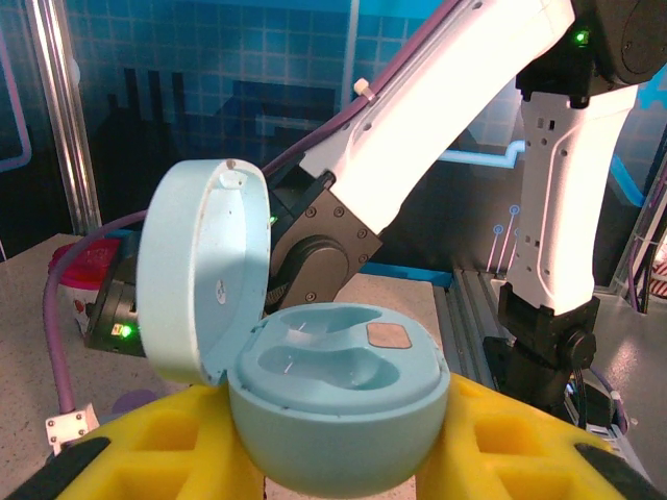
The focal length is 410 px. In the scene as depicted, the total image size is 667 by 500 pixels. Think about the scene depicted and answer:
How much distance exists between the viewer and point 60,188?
757 mm

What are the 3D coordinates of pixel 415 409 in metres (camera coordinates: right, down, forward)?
(0.013, 0.026, 0.065)

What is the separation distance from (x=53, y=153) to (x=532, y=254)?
79.7cm

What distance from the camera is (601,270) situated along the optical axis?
71.7 centimetres

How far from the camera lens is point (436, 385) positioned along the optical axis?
71mm

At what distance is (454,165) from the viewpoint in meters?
0.676

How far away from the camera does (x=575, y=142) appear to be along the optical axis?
0.961ft

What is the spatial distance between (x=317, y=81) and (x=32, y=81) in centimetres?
47.5

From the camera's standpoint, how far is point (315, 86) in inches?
26.04

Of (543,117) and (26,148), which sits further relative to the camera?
(26,148)

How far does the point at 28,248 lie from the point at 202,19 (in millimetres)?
494

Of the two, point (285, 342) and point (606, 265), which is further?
point (606, 265)

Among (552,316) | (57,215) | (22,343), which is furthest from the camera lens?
(57,215)

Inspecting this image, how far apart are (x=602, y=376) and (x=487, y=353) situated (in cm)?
14.8

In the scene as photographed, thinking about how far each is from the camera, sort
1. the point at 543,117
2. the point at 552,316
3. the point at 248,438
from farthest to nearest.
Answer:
the point at 552,316 → the point at 543,117 → the point at 248,438

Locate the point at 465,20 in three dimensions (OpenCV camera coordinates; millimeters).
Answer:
(75, -130, 228)

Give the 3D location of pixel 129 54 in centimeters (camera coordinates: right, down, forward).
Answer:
(-34.5, -33.0, 68.0)

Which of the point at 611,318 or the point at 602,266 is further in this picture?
the point at 602,266

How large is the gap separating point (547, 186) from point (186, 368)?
33.1cm

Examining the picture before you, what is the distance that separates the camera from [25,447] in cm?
36.4

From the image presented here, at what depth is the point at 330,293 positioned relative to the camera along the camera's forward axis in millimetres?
239

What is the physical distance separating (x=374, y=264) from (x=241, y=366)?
701 millimetres

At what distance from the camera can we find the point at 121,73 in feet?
2.278
